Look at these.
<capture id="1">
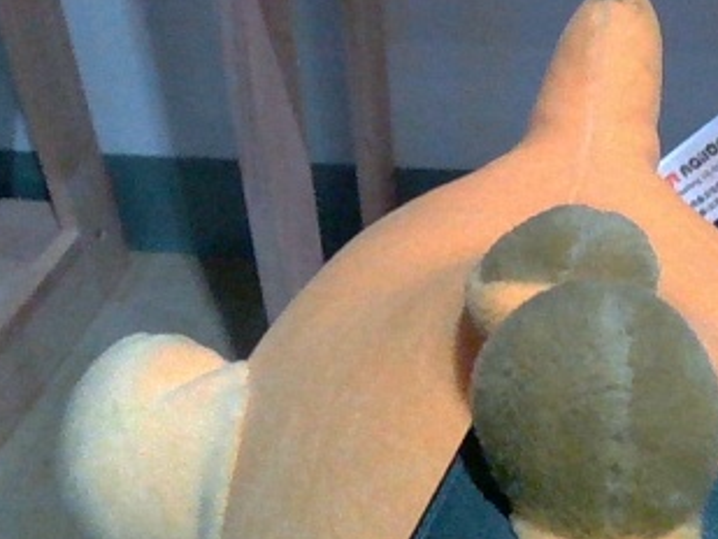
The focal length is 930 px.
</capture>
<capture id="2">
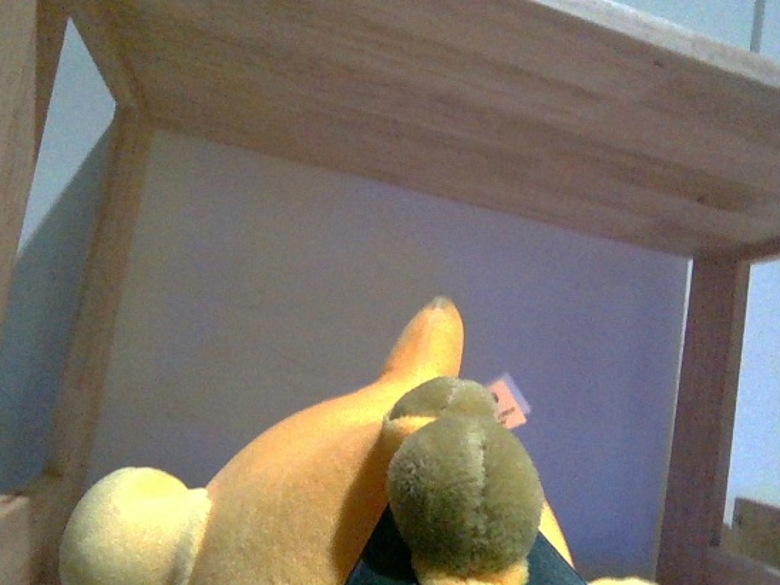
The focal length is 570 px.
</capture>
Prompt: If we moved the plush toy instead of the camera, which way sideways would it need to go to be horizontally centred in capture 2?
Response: right

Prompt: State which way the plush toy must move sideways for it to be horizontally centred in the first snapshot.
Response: left

